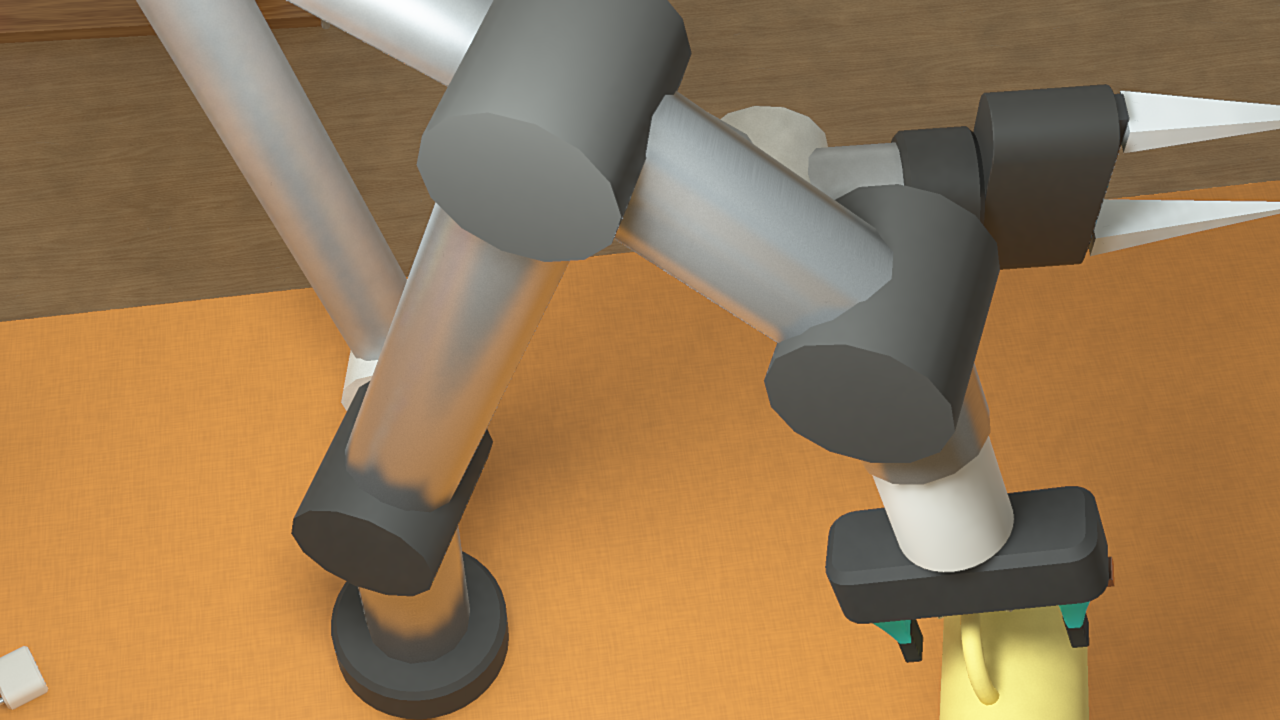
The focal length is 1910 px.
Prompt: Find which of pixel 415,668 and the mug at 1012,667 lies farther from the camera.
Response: Pixel 415,668

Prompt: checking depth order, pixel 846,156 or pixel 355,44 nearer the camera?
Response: Pixel 846,156

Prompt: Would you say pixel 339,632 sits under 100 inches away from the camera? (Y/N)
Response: Y

